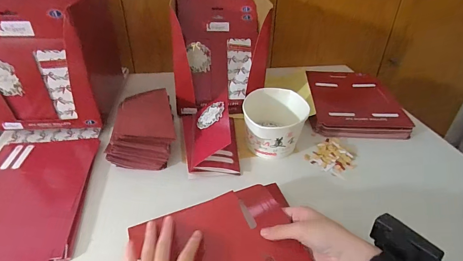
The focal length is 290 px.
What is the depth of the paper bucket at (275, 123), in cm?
58.4
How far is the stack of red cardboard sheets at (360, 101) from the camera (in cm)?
71.6
